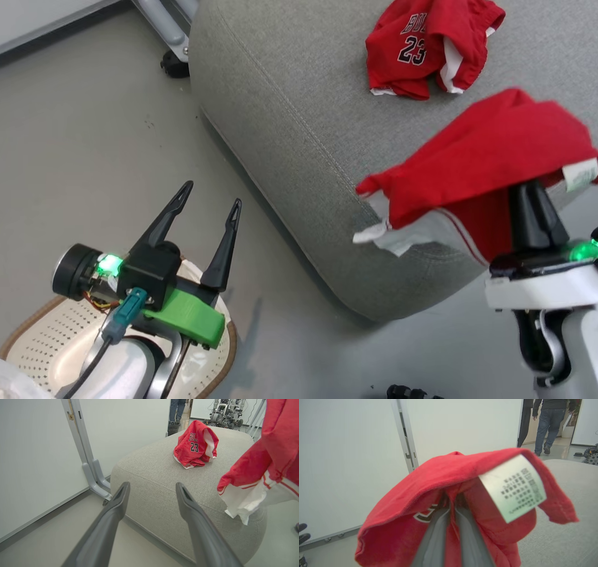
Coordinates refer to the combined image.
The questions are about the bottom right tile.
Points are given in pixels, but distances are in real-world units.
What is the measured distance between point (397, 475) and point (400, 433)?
0.275m

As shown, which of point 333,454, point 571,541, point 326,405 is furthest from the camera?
point 333,454

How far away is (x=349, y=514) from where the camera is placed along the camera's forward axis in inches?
29.54

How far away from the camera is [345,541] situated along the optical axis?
0.735 meters

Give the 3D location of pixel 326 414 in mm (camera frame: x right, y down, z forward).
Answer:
(-611, -345, 536)

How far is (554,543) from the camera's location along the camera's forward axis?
239 millimetres

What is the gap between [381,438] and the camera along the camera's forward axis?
2.218 feet

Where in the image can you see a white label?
(512, 487)

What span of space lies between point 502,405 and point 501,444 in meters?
0.308

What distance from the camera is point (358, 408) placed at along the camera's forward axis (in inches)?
22.83

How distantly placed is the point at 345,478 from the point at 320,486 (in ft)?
0.457

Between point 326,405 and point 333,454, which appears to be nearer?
point 326,405

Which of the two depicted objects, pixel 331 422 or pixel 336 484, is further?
pixel 336 484

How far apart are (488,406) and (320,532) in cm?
146.8

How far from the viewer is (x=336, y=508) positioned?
706 millimetres

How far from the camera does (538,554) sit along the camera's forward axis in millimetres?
226

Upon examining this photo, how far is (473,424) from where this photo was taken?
852 millimetres

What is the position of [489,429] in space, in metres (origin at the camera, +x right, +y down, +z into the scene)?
(0.336, -0.433, 0.918)
